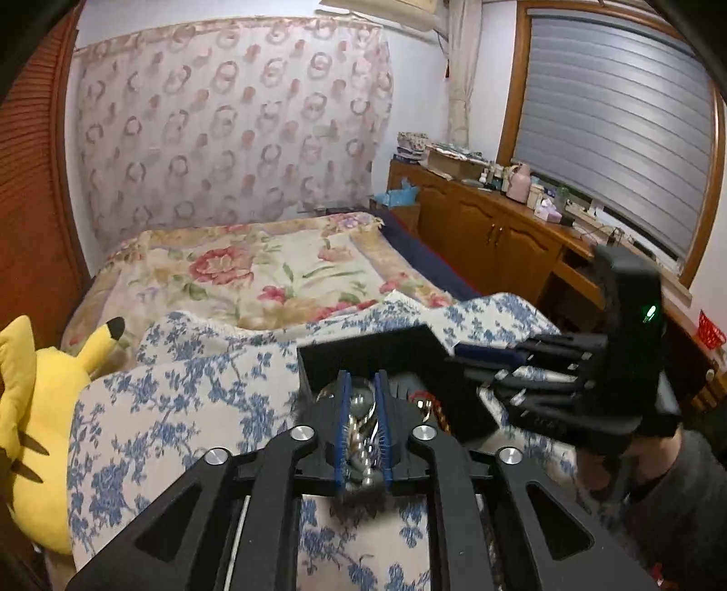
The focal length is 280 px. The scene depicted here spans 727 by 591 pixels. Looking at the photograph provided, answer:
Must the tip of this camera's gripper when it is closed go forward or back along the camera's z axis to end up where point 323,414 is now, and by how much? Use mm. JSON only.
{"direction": "back", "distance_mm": 38}

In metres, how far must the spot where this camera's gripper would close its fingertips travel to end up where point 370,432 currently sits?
0.101

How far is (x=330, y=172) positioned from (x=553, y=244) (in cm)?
157.6

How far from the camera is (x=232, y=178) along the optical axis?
1.609 metres

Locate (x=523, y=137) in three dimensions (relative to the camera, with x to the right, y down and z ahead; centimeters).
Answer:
(110.7, -119.3, 143.2)

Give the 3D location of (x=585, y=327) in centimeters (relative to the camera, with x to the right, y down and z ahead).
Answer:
(129.1, 10.6, 124.9)

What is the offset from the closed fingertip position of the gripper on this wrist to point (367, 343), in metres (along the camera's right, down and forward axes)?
(0.004, -0.003, 0.123)

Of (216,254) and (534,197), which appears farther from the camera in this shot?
(534,197)

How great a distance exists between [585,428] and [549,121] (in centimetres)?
201.8

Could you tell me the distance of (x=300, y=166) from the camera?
1.782 metres

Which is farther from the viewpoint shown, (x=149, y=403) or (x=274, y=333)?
(x=274, y=333)

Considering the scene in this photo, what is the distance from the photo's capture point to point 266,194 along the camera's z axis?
1.798m

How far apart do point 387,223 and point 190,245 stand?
951 millimetres

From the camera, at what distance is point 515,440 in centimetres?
23.2

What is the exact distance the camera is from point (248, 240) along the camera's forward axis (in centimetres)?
110.2

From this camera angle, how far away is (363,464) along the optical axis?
181mm

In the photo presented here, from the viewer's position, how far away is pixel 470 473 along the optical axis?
66 millimetres

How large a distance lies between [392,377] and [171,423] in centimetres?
22.9

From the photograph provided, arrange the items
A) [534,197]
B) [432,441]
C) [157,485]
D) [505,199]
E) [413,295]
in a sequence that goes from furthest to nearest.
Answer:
[505,199], [534,197], [413,295], [157,485], [432,441]

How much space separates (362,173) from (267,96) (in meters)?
0.953

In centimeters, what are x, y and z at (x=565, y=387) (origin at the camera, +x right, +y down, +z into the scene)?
(12.4, 4.8, 13.4)

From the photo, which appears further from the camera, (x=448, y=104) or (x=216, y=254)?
(x=448, y=104)

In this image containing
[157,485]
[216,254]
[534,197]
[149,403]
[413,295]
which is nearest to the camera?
[157,485]

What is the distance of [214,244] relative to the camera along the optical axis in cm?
105.2

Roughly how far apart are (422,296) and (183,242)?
40.31 inches

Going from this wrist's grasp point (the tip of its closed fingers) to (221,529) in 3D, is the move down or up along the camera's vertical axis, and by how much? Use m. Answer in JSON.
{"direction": "down", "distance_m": 0.019}

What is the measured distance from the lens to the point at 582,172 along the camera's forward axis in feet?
3.756
